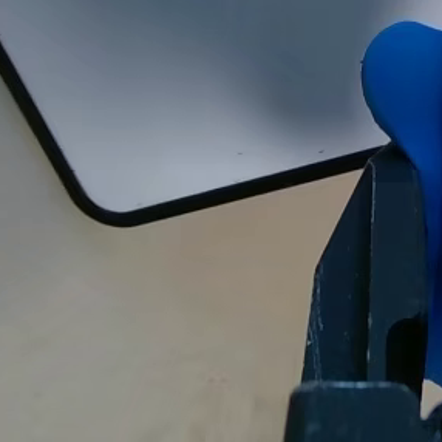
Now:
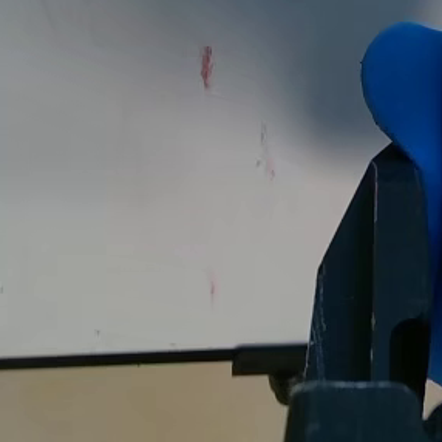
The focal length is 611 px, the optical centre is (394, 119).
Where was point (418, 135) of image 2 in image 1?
on the gripper
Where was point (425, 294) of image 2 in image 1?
on the gripper
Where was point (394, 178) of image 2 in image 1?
on the gripper
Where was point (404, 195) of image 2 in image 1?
on the gripper
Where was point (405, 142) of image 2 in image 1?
on the gripper
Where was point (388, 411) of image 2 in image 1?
on the gripper
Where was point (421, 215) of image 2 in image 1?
on the gripper
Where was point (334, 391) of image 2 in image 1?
on the gripper
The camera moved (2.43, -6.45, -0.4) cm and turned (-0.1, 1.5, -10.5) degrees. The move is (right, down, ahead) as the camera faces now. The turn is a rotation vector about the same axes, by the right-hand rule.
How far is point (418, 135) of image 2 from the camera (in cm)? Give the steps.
Same point in image 1: it moves with the camera, so can't triangulate
Depth ≈ 10.6 cm
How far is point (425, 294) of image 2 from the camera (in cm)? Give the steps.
Same point in image 1: it moves with the camera, so can't triangulate
Depth ≈ 7.9 cm
